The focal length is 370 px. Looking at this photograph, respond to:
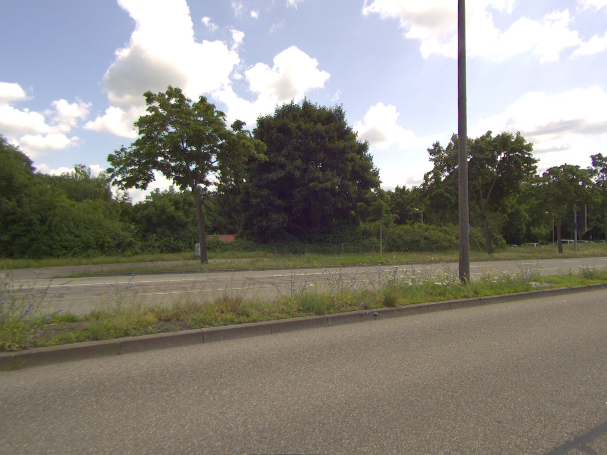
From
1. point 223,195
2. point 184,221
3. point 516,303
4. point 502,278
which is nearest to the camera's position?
point 516,303

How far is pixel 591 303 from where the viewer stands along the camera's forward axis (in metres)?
8.23

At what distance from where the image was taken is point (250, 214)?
30.4 m

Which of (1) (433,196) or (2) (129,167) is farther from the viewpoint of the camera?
(1) (433,196)

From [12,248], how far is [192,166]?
1141 centimetres

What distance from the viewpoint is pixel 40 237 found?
68.2ft

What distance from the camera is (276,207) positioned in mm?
28474

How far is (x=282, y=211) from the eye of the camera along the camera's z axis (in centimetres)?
3205

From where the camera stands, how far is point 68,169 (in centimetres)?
4766

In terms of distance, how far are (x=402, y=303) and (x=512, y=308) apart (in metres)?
2.42

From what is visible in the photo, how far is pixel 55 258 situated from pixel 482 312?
22.4 metres

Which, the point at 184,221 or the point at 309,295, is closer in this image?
the point at 309,295

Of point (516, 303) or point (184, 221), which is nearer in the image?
point (516, 303)

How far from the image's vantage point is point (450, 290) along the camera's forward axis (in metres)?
8.00

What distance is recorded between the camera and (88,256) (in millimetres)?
21889

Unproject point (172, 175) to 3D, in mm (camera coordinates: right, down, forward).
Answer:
(-7658, -2929, 21654)

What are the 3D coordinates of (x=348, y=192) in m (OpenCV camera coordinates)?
(3.48, -2.61, 29.29)

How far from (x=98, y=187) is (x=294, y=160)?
101 feet

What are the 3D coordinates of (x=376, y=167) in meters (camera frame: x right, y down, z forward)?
(6.54, -5.16, 33.86)

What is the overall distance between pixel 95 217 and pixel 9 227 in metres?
4.37

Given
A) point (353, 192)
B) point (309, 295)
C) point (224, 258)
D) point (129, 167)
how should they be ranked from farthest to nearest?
point (353, 192), point (224, 258), point (129, 167), point (309, 295)

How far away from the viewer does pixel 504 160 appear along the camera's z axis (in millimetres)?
30087

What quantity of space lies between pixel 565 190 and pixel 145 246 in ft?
131
